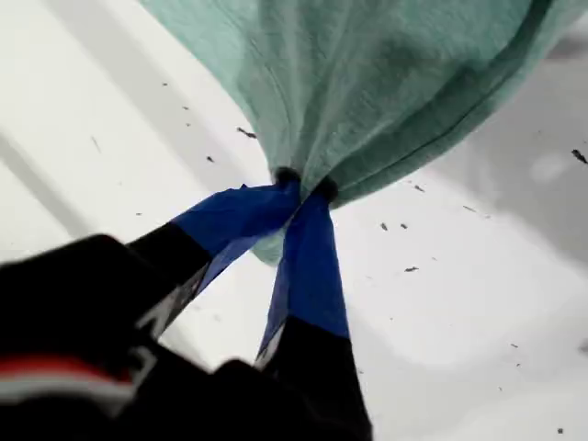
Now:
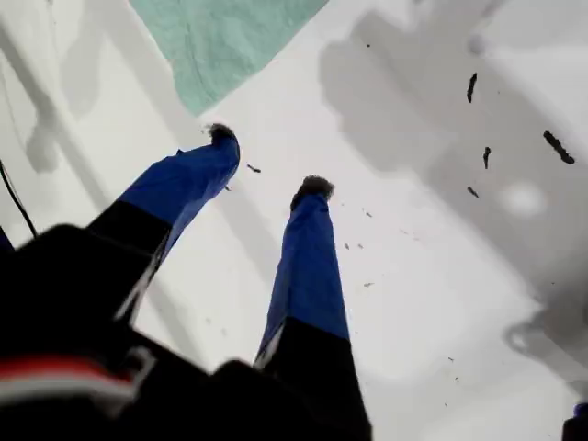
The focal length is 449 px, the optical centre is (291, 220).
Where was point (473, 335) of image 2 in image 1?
[549, 323]
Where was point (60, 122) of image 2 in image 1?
out of view
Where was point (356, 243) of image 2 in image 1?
[394, 223]
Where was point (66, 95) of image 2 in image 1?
out of view
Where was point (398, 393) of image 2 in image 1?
[440, 378]
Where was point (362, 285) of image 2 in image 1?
[403, 270]
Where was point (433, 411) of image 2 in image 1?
[484, 395]
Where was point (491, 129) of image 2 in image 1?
out of view
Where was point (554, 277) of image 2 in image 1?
out of view
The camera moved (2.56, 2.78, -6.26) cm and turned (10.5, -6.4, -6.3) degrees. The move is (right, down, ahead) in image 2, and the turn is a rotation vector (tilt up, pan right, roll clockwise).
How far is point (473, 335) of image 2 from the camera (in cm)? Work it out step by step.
In image 1: (549, 323)
Lens distortion: small
With the camera's turn undone = (549, 323) rotated by (-10.5, 6.4, 6.3) degrees = (623, 462)
Shift in x = 623 - 473 = 150 px
Pixels from centre = 623 - 291 = 332 px
Depth = (focal length * move right - pixels from centre * move ahead) / shift = (449 * 2.56 - 332 * (-6.26)) / 150 = (1149.44 - (-2078.32)) / 150 = 3227.76 / 150 = 21.5 cm
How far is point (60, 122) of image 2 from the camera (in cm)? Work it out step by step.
In image 1: out of view, so can't triangulate
Depth by eye ~ 37.2 cm
